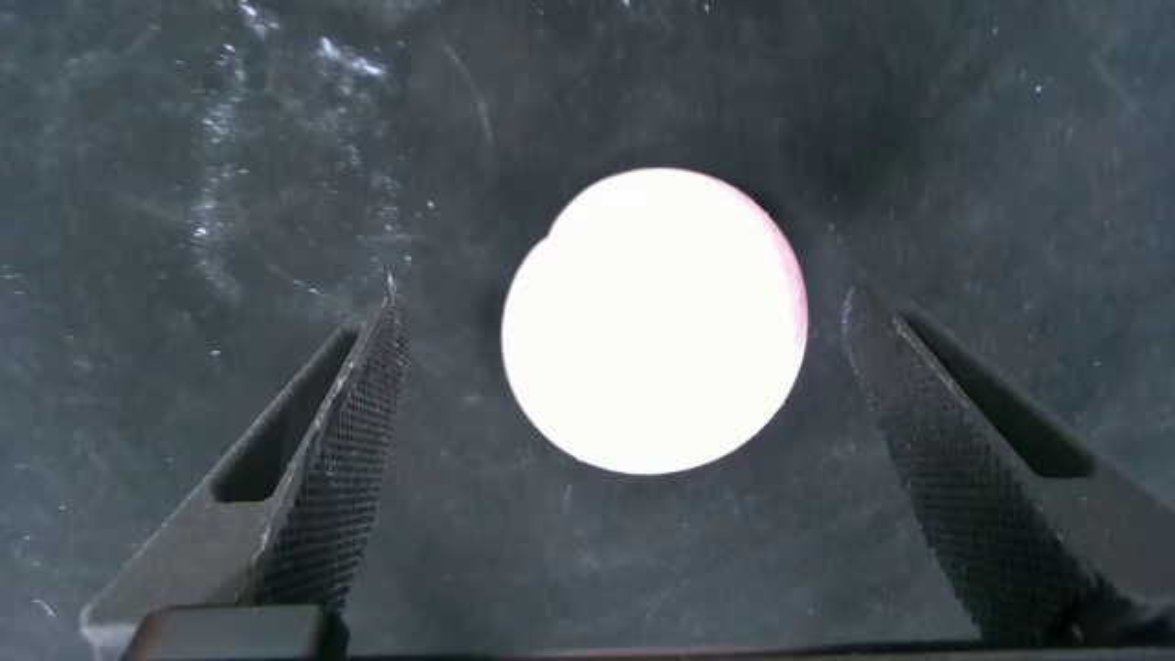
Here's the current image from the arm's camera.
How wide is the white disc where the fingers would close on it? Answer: The white disc: about 0.062 m.
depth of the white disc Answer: Somewhere near 0.113 m.
